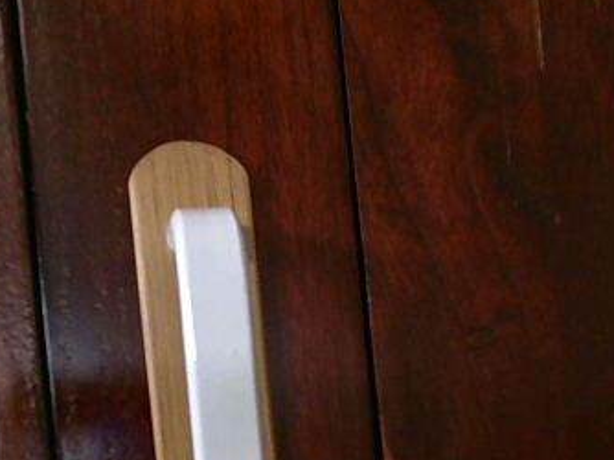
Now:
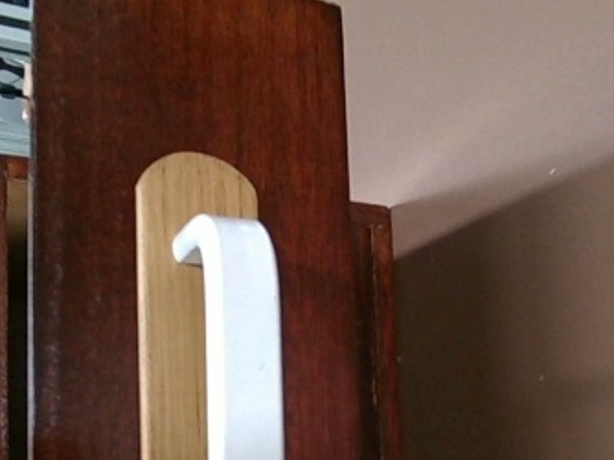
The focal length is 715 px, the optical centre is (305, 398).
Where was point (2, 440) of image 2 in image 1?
[32, 412]
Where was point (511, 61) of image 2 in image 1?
out of view
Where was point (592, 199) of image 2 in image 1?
out of view
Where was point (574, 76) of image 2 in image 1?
out of view
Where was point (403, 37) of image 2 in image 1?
out of view
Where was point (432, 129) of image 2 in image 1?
out of view
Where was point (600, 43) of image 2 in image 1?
out of view
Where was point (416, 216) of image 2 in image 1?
out of view
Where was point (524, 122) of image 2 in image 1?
out of view
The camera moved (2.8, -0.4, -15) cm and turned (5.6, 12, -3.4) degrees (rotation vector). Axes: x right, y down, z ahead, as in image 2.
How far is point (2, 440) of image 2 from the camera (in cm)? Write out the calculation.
In image 1: (32, 412)
Lens distortion: small
Without the rotation = (32, 412) rotated by (-5.6, -12, 3.4) degrees = (-163, 465)
Shift in x = -163 - 2 = -165 px
Pixels from centre = -163 - 305 = -468 px
Depth = (focal length * move right - pixels from centre * move ahead) / shift = (715 * 2.8 - (-468) * (-15)) / (-165) = (2002 - 7020) / (-165) = -5018 / (-165) = 30.4 cm
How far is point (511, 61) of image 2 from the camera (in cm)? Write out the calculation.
In image 1: out of view, so can't triangulate
Depth by eye ≈ 30.1 cm
